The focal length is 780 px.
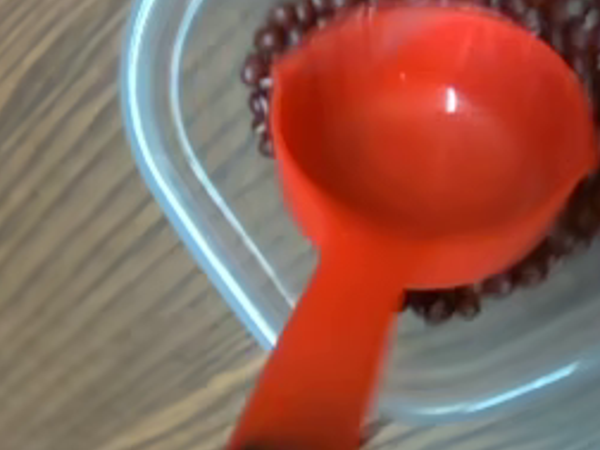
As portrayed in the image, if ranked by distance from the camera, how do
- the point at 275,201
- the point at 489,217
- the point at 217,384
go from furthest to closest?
the point at 217,384, the point at 275,201, the point at 489,217

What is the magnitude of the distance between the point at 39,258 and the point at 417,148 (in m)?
0.155

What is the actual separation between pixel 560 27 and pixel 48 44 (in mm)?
157

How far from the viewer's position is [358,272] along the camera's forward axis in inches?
6.24

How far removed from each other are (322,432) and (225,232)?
4.7 cm

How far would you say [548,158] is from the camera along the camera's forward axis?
0.157m

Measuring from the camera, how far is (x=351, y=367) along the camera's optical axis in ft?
0.504

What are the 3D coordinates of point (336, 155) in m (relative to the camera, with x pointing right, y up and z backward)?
(0.008, 0.015, -0.168)

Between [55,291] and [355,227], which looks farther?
[55,291]

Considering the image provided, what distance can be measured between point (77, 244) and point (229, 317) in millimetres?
59

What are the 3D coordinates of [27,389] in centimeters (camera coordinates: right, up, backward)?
(-10.1, -6.1, -28.0)

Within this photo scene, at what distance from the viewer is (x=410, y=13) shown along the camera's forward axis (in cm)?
16.5

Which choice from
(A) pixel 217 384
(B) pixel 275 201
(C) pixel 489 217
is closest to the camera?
(C) pixel 489 217

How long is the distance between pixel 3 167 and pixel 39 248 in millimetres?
30

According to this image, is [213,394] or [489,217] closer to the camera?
[489,217]

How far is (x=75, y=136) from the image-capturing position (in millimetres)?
254

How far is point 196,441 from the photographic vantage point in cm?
26.2

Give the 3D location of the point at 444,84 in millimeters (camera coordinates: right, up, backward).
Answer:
(31, 30, -168)

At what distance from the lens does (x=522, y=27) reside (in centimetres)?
17.6

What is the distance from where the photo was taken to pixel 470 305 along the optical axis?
175 millimetres

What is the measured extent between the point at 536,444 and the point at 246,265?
11.6cm

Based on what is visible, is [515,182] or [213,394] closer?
[515,182]

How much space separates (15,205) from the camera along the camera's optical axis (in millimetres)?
266
